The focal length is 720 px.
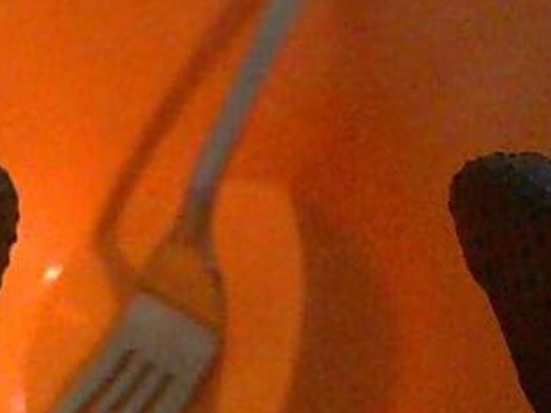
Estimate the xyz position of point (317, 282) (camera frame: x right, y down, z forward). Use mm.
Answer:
(9, 18, 174)

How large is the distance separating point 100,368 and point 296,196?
0.07m

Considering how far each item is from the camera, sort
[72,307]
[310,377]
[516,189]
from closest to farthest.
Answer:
[516,189] → [310,377] → [72,307]

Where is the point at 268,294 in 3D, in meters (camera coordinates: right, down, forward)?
(-0.002, 0.021, 0.176)

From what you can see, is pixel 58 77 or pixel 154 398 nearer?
pixel 154 398

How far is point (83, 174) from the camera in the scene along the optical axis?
0.19m

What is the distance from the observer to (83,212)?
0.20 meters

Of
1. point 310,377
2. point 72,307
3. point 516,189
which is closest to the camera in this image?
point 516,189

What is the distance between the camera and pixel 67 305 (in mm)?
187

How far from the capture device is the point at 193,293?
17.9 cm

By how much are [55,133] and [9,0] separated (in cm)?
3.9

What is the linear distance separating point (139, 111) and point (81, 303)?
54mm

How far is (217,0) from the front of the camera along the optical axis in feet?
0.60

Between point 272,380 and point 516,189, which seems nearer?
point 516,189

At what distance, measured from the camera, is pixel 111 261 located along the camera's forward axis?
0.625 feet

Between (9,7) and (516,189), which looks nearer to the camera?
(516,189)

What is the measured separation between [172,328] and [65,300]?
0.112 ft

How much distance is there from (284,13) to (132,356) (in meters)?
0.09

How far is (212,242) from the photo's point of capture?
0.18 metres

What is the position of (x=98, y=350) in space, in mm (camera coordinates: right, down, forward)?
(-44, 36, 177)

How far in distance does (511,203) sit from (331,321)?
84 millimetres

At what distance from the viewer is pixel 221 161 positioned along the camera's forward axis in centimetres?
17.7

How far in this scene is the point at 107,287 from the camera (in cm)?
18.7
